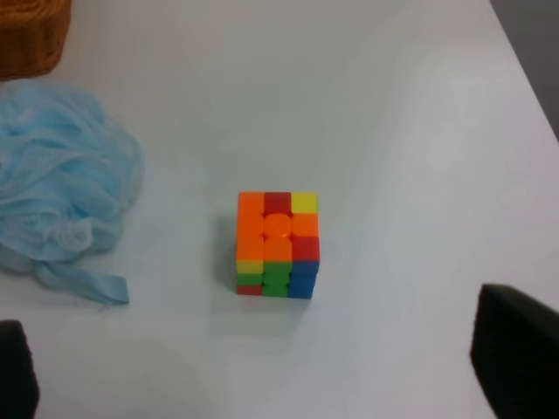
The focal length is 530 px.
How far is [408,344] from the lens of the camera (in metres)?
0.320

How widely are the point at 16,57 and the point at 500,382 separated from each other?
39.4 centimetres

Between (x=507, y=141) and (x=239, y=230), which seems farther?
(x=507, y=141)

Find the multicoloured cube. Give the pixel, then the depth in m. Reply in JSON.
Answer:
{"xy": [278, 245], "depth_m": 0.299}

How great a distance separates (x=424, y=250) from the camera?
0.360 meters

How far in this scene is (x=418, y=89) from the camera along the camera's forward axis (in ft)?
1.485

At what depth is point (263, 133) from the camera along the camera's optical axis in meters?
0.412

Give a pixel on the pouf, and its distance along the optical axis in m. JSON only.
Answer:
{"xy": [61, 175], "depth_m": 0.323}

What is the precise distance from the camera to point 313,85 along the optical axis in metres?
0.447

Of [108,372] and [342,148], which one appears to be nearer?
[108,372]

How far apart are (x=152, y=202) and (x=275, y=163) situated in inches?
3.71

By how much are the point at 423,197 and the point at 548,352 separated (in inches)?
11.83

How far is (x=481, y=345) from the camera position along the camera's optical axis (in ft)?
0.374

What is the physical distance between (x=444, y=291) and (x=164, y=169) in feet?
0.686

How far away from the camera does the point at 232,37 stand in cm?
47.4

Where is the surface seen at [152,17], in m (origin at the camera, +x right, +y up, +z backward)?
(-0.113, 0.170, -0.480)

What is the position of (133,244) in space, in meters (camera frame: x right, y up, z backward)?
(-0.094, -0.025, -0.346)

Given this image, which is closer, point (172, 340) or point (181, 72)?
point (172, 340)

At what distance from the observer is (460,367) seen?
31.4cm
